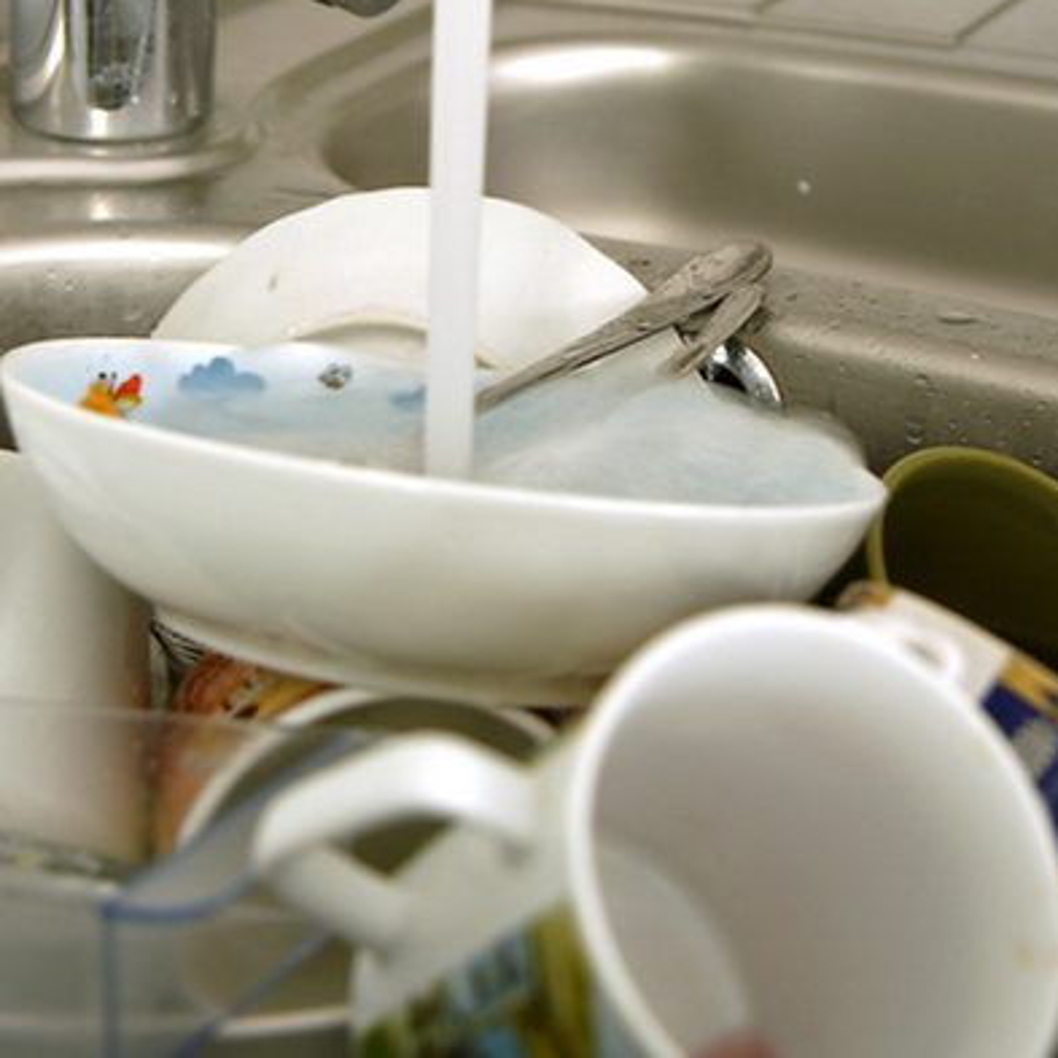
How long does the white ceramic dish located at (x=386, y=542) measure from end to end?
15.6 centimeters
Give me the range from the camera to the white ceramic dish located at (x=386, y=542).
83.2 centimeters
